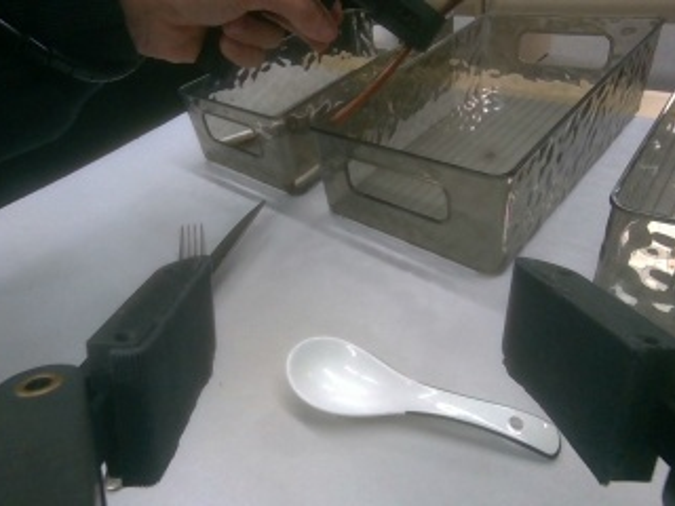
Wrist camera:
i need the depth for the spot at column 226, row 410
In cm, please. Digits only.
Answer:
25.6
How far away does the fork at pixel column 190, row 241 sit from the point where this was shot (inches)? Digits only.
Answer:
15.0
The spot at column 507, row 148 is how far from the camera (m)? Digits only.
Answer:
0.401
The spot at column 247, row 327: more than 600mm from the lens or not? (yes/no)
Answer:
No
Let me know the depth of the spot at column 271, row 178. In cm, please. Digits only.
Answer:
41.4
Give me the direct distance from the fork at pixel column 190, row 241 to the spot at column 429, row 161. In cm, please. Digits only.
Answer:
21.5
